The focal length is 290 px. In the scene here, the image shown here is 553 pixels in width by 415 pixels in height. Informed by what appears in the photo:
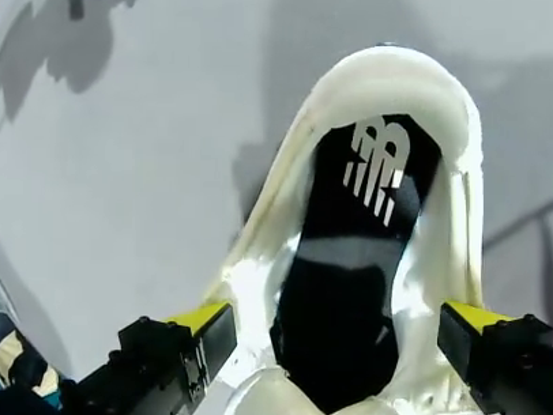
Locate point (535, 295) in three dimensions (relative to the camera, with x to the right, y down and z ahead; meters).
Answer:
(0.216, 0.080, 0.164)

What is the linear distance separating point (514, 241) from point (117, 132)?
12.81 inches

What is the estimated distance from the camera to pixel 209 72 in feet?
0.608

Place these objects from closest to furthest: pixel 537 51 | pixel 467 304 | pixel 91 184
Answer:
pixel 467 304, pixel 537 51, pixel 91 184

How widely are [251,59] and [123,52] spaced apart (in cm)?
12.2

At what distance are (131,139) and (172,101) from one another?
0.047m

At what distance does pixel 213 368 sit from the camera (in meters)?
0.089

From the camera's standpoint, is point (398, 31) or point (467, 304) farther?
point (398, 31)

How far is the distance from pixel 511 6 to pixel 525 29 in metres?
0.022

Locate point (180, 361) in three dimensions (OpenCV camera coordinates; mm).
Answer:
(-29, 43, 71)

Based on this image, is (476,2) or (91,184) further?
(91,184)

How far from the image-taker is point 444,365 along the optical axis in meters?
0.097

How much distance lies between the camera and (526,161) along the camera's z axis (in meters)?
0.150

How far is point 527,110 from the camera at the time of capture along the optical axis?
142mm

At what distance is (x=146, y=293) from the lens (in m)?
0.230

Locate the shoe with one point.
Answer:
(365, 242)

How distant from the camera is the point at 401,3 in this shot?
14.9 cm

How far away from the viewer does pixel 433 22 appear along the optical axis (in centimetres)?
14.7
